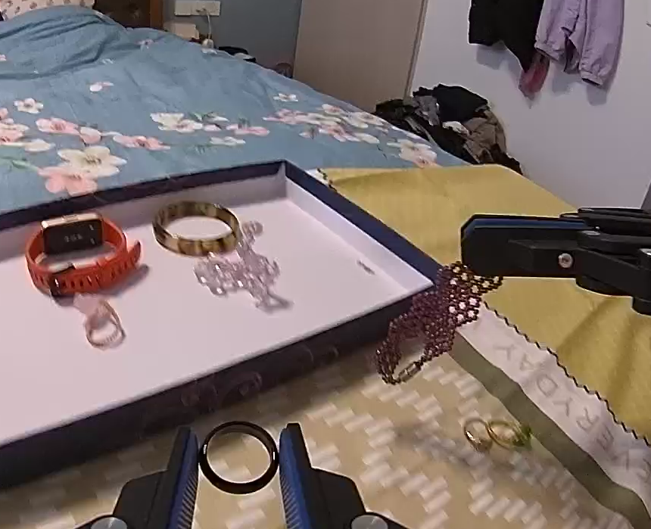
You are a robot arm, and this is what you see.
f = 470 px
### Along the viewing direction, how far away is the spot at x=600, y=178, in cm? A rough figure will do. Just the number.
148

### What's the range from the camera to the spot at x=603, y=127, in cm? A rough figure will do. Just the number.
141

### Depth to the spot at x=118, y=480, please. I need it in cm. A rough figure will do. Just the number.
16

### Estimate how far the spot at x=603, y=127 lies from the spot at x=148, y=311 in the physical scene. I need it in cm. A rough figure will do. Just the number.
170

### Estimate the camera's range to the spot at x=148, y=311. I need it in cm. A rough figure will do. Just the number.
25

### depth of the spot at x=117, y=54
I need it in cm. A rough figure will do. Just the number.
141

### Relative to the camera, is the spot at x=427, y=403 farther off than the spot at x=210, y=20? Answer yes or no.
no

### distance the spot at x=118, y=480 and the spot at x=427, y=403
I need it in cm. A rough figure will do. Just the number.
16

